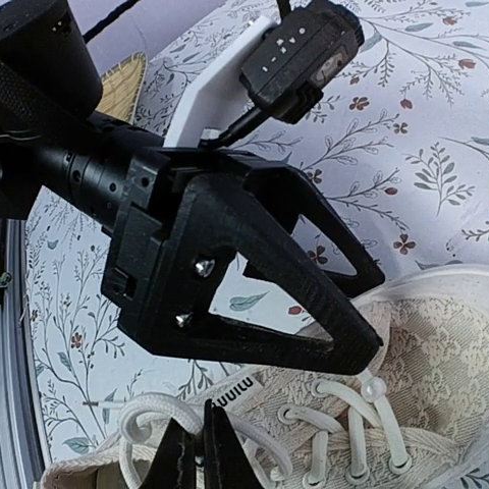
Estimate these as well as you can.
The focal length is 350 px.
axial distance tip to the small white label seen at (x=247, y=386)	1.3 inches
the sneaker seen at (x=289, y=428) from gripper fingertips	1.6 inches
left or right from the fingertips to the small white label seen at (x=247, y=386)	right
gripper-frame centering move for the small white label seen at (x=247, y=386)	0.8 inches to the right / 0.8 inches down
